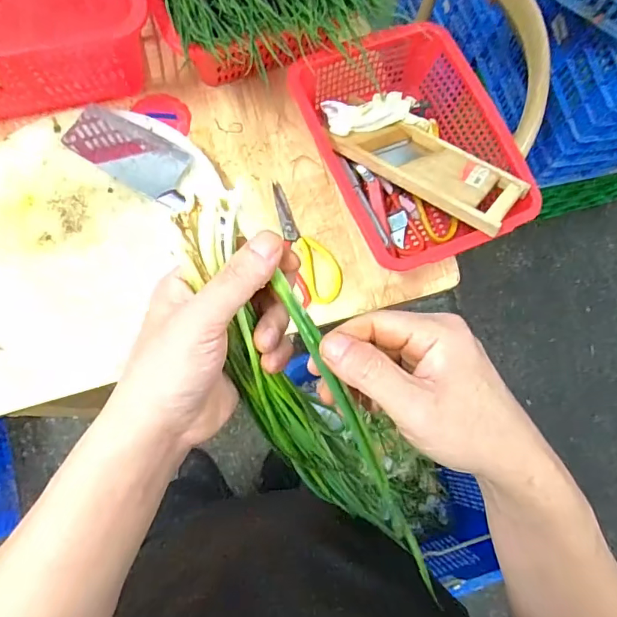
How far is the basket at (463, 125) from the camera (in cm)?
68.0
